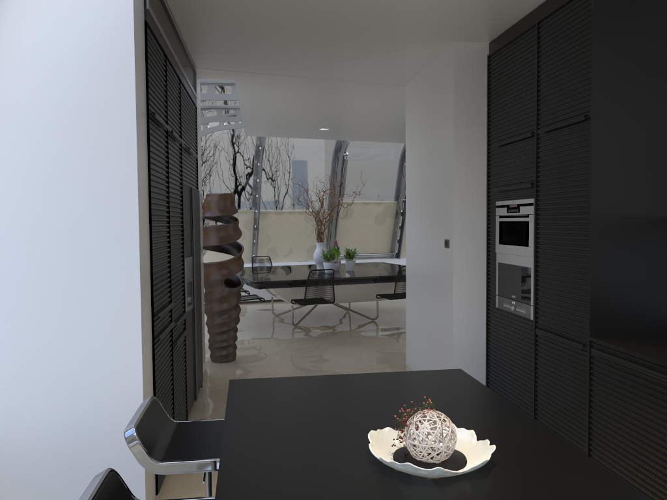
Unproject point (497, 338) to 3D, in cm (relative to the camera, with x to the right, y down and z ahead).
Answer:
(126, 68, 442)

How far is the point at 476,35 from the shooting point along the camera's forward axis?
171 inches

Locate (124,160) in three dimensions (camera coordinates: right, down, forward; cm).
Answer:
(-99, -43, 274)

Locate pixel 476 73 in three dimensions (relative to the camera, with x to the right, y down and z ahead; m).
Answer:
(1.12, -1.38, 4.52)

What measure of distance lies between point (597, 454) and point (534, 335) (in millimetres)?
873

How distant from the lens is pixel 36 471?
276cm

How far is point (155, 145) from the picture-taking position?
322 centimetres

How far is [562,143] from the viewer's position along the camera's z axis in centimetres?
348

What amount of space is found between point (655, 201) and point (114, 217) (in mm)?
2895

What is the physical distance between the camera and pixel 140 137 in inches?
111

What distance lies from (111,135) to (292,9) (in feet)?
5.47

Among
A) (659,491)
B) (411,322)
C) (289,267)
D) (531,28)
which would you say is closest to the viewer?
(659,491)

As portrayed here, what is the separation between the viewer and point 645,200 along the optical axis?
3231 millimetres

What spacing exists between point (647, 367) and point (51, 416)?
9.40 feet

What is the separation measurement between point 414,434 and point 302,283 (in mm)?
6128

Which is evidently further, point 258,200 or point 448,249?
point 258,200

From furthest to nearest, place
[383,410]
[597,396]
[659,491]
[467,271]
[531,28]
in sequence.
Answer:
[467,271] → [531,28] → [597,396] → [659,491] → [383,410]

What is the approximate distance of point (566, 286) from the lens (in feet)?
11.4

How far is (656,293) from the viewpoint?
3.27 metres

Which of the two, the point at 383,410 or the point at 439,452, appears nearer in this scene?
the point at 439,452

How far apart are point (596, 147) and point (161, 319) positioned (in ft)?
8.62

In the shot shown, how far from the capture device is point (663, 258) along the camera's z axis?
10.7ft

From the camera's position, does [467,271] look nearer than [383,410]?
No
